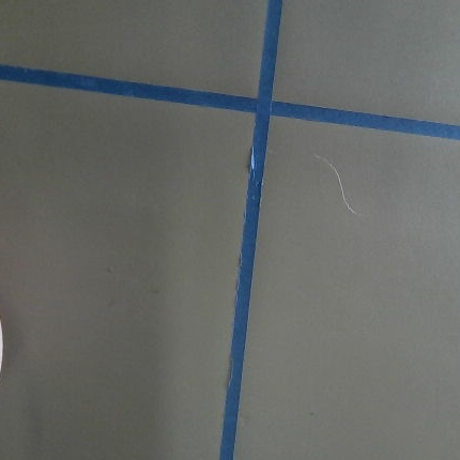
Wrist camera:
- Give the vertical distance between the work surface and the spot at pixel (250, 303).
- About 0.000 m.
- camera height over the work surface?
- About 0.355 m.
